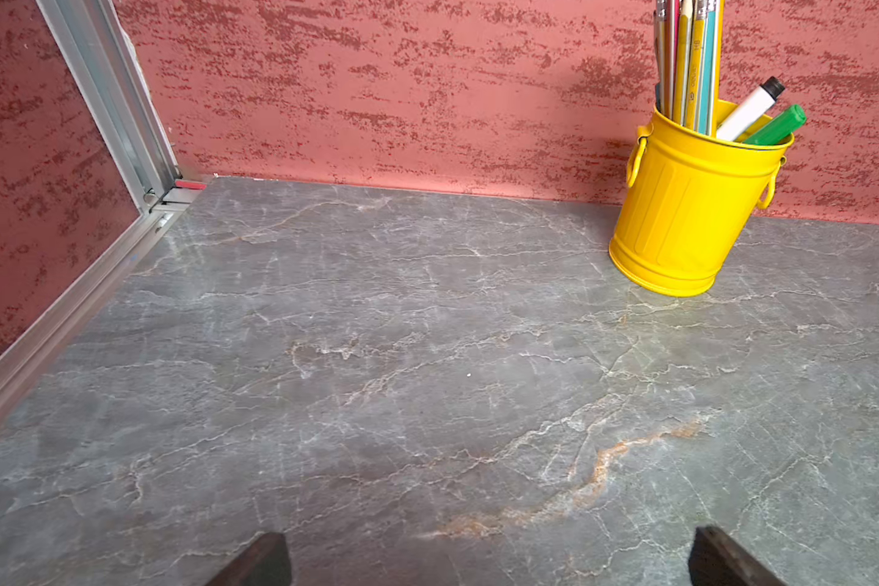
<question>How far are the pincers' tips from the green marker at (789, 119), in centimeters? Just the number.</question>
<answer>31.8</answer>
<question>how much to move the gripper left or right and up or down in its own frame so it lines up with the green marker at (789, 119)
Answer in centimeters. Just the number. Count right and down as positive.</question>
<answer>(19.9, -7.4)</answer>
